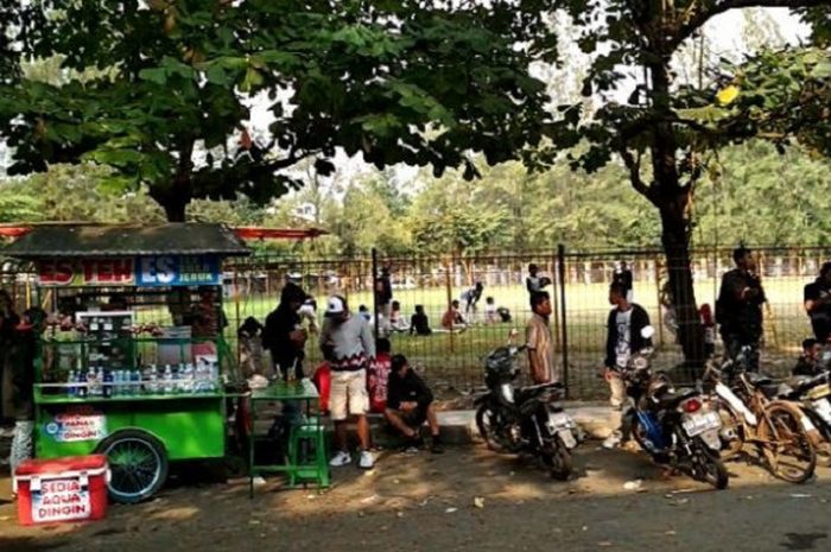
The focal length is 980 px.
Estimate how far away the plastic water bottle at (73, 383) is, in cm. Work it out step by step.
Edge pixels: (73, 370), (74, 397)
Physical span ≈ 23.2 cm
Span in pixels = sqrt((74 - 73)^2 + (397 - 370)^2) = 27 px
Distance = focal length * physical span / span in pixels = 980 * 23.2 / 27 = 842.1 cm
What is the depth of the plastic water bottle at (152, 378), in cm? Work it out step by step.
Edge pixels: (152, 364), (151, 393)
Physical span ≈ 25.2 cm
Span in pixels = sqrt((152 - 151)^2 + (393 - 364)^2) = 29 px
Distance = focal length * physical span / span in pixels = 980 * 25.2 / 29 = 851.6 cm
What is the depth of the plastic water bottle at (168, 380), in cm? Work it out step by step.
Edge pixels: (168, 364), (168, 393)
Physical span ≈ 24.6 cm
Span in pixels = 393 - 364 = 29 px
Distance = focal length * physical span / span in pixels = 980 * 24.6 / 29 = 831.3 cm
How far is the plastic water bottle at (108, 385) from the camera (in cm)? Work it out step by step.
Edge pixels: (108, 369), (107, 397)
Physical span ≈ 23.9 cm
Span in pixels = sqrt((108 - 107)^2 + (397 - 369)^2) = 28 px
Distance = focal length * physical span / span in pixels = 980 * 23.9 / 28 = 836.5 cm
